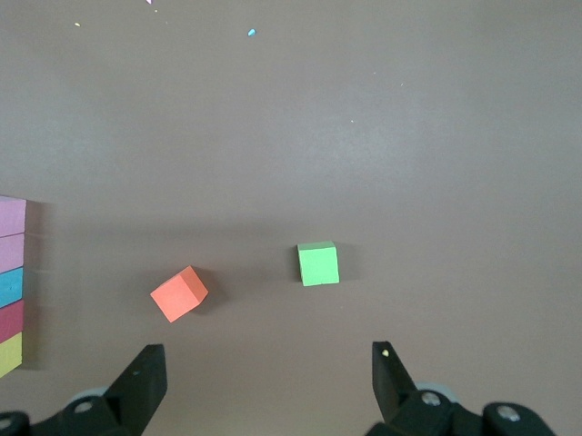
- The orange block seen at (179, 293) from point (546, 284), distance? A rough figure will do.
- 64 cm.
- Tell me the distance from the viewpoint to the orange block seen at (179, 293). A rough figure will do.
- 58 cm.
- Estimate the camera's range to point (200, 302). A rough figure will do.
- 59 cm.
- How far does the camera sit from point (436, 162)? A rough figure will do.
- 60 cm.
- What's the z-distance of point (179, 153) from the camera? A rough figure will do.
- 60 cm.
